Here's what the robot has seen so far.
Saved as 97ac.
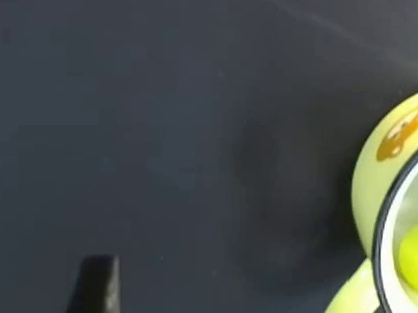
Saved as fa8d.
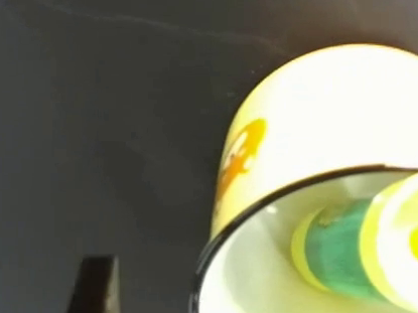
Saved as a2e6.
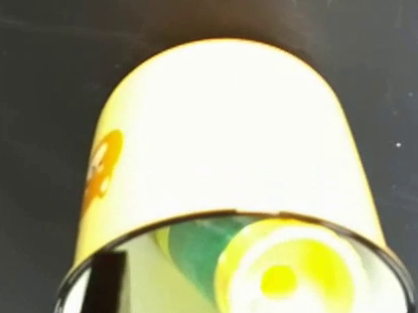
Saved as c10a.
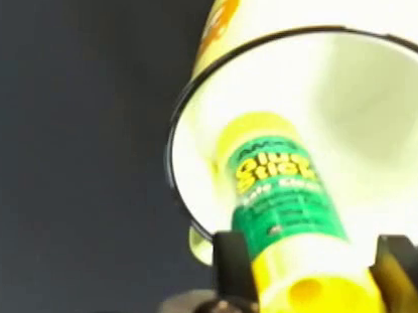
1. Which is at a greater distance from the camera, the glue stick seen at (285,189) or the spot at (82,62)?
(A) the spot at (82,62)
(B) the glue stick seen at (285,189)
(A)
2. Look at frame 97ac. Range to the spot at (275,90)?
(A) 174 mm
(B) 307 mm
(B)
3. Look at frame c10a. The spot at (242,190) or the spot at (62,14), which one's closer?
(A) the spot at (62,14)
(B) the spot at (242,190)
(B)
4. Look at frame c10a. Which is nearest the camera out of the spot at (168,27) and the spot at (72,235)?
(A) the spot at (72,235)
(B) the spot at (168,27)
(B)
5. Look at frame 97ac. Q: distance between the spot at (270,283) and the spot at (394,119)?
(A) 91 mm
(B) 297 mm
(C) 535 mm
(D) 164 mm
(A)
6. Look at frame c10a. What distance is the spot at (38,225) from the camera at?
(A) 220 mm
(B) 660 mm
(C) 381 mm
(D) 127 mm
(C)
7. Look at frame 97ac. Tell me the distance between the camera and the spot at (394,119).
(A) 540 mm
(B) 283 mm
(B)
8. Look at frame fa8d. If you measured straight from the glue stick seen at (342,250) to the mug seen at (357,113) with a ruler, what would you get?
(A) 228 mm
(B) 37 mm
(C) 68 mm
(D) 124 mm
(B)
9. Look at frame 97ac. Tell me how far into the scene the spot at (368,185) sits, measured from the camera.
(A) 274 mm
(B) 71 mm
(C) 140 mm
(A)
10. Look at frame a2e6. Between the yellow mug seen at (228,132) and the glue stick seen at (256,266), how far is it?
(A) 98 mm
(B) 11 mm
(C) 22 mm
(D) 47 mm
(D)
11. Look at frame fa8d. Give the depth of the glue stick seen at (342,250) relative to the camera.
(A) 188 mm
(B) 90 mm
(A)
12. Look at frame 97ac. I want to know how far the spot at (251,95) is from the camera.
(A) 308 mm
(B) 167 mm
(A)
